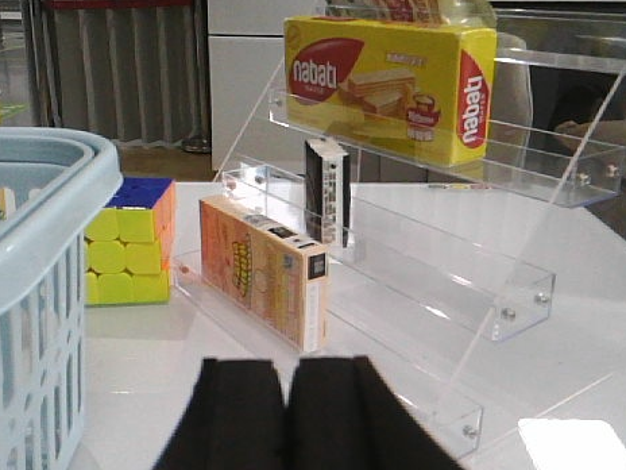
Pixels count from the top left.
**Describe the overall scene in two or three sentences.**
A clear tiered rack stands on a white table with several packaged boxes on its shelves. A light blue plastic basket and a colourful puzzle cube are to the left of the rack. Dark gripper fingers are visible at the bottom edge.

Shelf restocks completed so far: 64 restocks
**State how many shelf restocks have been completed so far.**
64 restocks have been completed so far.

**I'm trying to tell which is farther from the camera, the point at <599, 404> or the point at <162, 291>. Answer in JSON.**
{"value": "point at <162, 291>"}

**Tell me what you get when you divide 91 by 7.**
Dividing 91 by 7 gives 13.

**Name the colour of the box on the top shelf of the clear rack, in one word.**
Yellow

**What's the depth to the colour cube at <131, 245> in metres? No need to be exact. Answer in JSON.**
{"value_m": 0.55}

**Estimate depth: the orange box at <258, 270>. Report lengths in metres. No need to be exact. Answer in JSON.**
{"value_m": 0.52}

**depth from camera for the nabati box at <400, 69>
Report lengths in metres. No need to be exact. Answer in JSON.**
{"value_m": 0.48}

